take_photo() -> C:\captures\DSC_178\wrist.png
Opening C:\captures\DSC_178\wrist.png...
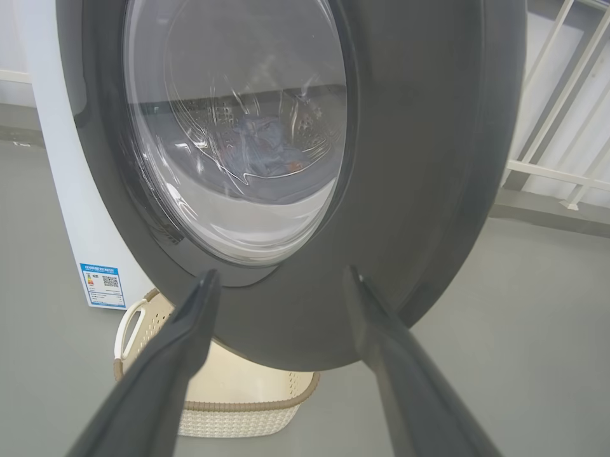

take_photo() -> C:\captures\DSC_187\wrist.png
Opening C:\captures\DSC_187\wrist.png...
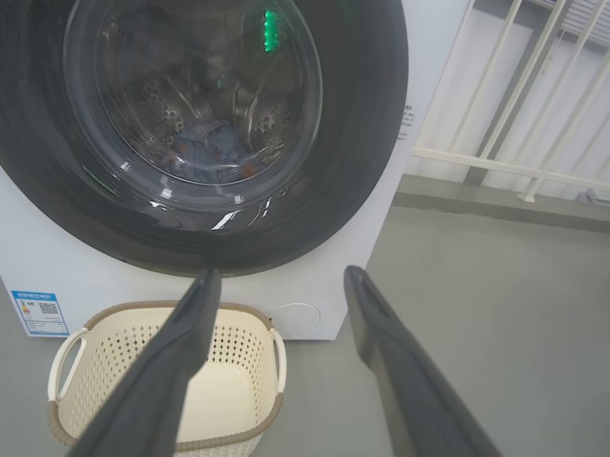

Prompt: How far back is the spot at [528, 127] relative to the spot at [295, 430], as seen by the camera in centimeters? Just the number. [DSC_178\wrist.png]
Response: 88.3

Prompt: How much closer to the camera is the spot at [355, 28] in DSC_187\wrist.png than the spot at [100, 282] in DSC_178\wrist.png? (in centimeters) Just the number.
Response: 24.9

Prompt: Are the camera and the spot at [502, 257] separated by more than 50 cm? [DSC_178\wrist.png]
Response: Yes

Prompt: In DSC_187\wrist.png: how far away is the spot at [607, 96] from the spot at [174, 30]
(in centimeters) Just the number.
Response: 167.9

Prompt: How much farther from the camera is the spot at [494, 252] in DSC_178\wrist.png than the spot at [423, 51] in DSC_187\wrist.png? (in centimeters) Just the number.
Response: 77.1

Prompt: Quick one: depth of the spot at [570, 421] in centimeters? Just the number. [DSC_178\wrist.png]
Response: 61.4

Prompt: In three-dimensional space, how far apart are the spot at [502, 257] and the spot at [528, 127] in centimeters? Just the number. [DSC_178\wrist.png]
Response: 69.1

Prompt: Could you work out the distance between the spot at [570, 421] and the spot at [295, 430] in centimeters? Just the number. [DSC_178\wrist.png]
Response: 54.8

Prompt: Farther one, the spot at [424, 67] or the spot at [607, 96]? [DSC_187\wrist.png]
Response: spot at [607, 96]

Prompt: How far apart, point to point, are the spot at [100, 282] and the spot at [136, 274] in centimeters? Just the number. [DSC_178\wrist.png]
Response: 7.8

